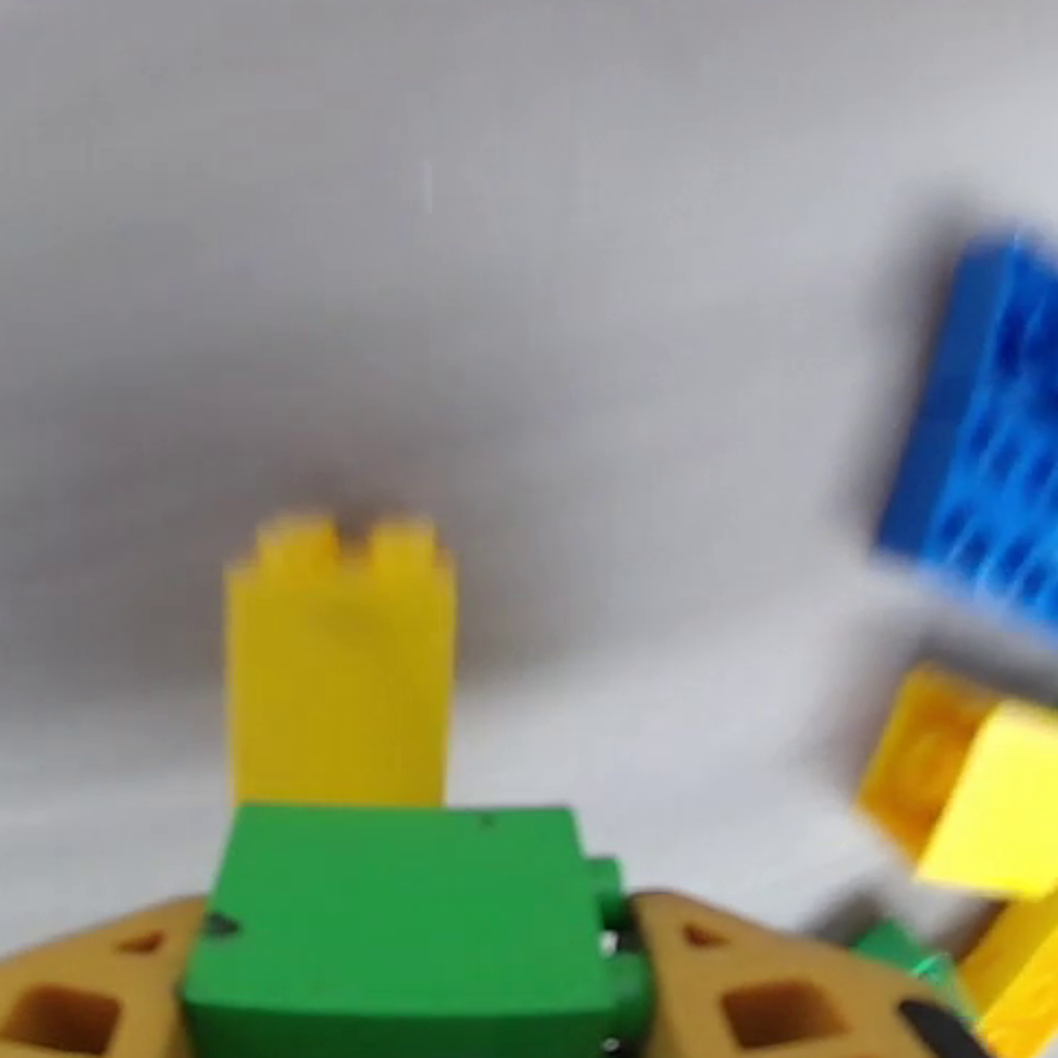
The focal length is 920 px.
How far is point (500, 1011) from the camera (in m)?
0.07
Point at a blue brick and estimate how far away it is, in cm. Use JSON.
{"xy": [1041, 478], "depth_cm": 13.0}
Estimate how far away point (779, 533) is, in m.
0.15
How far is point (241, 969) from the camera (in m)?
0.07
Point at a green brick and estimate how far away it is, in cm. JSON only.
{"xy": [404, 991], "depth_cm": 6.7}
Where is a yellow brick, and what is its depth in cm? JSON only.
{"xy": [339, 635], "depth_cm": 12.7}
